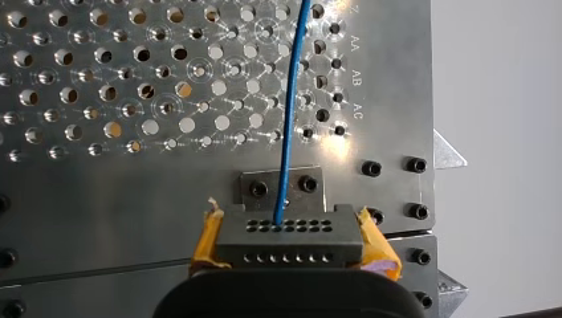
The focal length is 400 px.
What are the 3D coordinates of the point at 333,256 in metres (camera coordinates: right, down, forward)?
(0.013, 0.022, 0.103)

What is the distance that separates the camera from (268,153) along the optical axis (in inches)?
9.34

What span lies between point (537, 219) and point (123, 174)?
1.016 feet

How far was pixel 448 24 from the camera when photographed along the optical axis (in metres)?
0.280

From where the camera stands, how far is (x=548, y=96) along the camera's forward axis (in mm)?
303

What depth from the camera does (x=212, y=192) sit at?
23.4 centimetres

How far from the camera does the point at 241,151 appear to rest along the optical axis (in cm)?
23.5

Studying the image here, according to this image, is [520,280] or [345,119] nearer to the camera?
[345,119]

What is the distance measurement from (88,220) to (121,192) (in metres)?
0.024

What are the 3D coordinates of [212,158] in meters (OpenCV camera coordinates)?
(-0.041, -0.007, 0.232)

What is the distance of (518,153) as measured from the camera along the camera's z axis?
1.008ft

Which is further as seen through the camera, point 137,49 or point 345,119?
point 345,119

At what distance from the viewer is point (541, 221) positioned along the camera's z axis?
32.1 cm

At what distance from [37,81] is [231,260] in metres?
0.174

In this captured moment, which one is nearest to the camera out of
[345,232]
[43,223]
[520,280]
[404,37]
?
[345,232]

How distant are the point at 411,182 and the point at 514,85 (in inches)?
4.81

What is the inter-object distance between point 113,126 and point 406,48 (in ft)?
0.585

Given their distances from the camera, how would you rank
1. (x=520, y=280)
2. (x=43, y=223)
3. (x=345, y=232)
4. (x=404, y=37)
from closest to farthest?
(x=345, y=232) < (x=43, y=223) < (x=404, y=37) < (x=520, y=280)

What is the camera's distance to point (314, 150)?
0.795 feet

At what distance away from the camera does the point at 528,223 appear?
319mm

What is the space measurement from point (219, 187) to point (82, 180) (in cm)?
7.4

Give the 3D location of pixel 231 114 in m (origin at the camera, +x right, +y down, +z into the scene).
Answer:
(-0.030, -0.032, 0.231)
